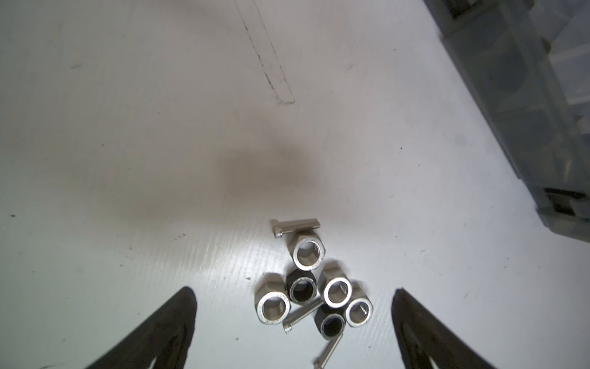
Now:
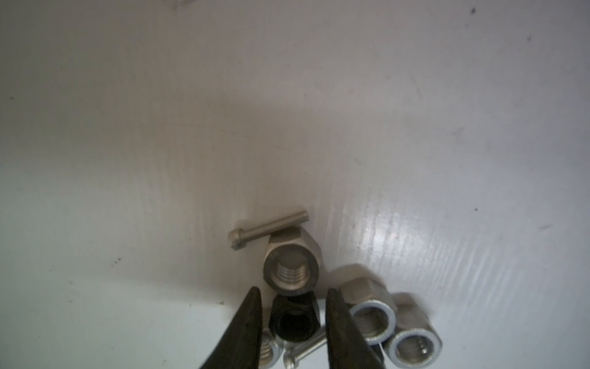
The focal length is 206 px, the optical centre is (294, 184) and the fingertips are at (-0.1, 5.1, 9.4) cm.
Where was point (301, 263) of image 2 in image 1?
[311, 252]
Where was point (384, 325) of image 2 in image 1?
[345, 294]
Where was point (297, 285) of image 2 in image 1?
[307, 266]
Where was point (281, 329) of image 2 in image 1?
[293, 292]
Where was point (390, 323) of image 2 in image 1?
[350, 293]
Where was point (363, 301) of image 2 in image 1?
[337, 277]
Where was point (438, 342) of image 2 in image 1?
[372, 307]
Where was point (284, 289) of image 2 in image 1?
[300, 267]
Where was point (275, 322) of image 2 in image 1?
[291, 287]
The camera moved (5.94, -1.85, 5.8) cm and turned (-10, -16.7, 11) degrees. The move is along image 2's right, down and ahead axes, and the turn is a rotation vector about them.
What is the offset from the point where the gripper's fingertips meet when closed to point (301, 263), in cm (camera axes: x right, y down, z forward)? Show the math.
Same point in image 1: (311, 252)
Lens distortion: small
Corrected for the turn = (311, 252) rotated by (10, 16.7, -11) degrees = (383, 207)
Disparity in x = 383 - 301 = 82 px
Pixels from centre = 383 - 294 = 89 px
Depth = (focal length * move right - pixels from centre * move ahead) / disparity = (206 * 5.94 - 89 * 5.8) / 82 = (1223.64 - 516.2) / 82 = 707.44 / 82 = 8.6 cm
Right of the camera ~ 0.3 cm
Down from the camera ~ 3.1 cm
Offset = (right, down, depth) - fingertips = (0.3, 3.1, 8.6) - (-0.1, 5.1, 9.4) = (0.4, -2.0, -0.8) cm
Between the fingers? no
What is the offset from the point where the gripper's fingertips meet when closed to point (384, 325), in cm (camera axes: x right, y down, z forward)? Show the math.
Same point in image 1: (345, 294)
Lens distortion: small
Corrected for the turn = (345, 294) rotated by (10, 16.7, -11) degrees = (428, 245)
Disparity in y = 245 - 325 = -80 px
Pixels from centre = 245 - 184 = 61 px
Depth = (focal length * move down - pixels from centre * move ahead) / disparity = (206 * (-1.85) - 61 * 5.8) / (-80) = (-381.1 - 353.8) / (-80) = -734.9 / (-80) = 9.2 cm
Right of the camera ~ 4.0 cm
Down from the camera ~ 5.9 cm
Offset = (right, down, depth) - fingertips = (4.0, 5.9, 9.2) - (-0.1, 5.1, 9.4) = (4.1, 0.8, -0.2) cm
Between the fingers? maybe
